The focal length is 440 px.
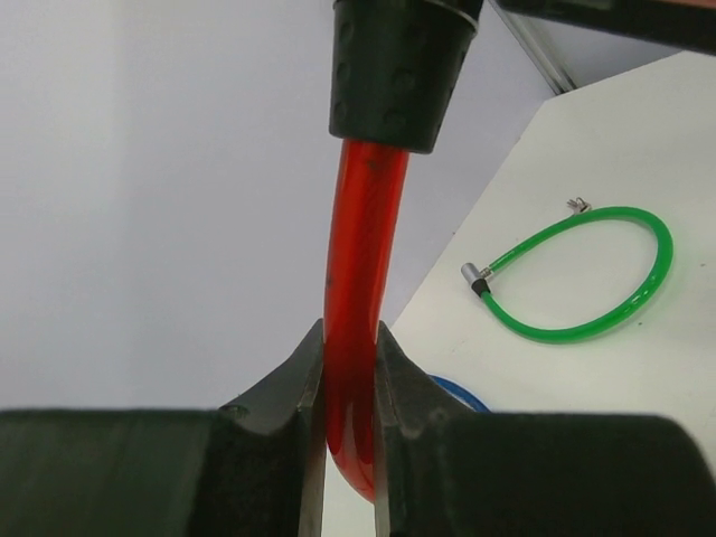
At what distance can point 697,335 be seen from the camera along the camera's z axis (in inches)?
13.94

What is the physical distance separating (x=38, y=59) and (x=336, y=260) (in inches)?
23.59

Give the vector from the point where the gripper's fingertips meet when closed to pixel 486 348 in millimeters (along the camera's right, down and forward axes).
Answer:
(157, 72, 380)

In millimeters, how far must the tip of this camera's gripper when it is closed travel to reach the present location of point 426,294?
567

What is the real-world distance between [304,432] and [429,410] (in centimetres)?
2.3

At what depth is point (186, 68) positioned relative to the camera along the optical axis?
0.561m

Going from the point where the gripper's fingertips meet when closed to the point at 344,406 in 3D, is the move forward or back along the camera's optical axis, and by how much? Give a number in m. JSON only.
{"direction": "back", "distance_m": 0.043}

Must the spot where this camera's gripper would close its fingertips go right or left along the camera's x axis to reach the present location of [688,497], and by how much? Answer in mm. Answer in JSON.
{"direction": "right", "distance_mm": 27}

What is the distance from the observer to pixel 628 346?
393mm

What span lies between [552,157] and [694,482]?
2.418 feet

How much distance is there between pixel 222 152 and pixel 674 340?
553 mm

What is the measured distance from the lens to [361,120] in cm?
7.1

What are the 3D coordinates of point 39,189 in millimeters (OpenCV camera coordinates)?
(-378, -100, 505)

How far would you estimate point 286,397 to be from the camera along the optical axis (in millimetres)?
82

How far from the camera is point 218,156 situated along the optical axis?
0.586 metres

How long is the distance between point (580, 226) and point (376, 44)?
0.547 m

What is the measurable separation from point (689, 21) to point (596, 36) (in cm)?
80.0

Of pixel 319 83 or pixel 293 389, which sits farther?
pixel 319 83

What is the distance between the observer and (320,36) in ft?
2.069

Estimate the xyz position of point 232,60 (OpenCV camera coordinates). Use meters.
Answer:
(-0.174, -0.289, 0.583)

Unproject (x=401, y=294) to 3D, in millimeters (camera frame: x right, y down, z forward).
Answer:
(67, 34, 727)

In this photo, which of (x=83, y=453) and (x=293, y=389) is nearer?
(x=83, y=453)

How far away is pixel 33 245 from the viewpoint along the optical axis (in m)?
0.507

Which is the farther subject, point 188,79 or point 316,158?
point 316,158

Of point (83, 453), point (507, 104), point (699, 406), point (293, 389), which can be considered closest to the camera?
point (83, 453)

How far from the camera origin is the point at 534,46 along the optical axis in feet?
2.545

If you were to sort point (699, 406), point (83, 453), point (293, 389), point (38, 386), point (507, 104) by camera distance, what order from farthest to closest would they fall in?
point (507, 104) > point (38, 386) > point (699, 406) > point (293, 389) > point (83, 453)
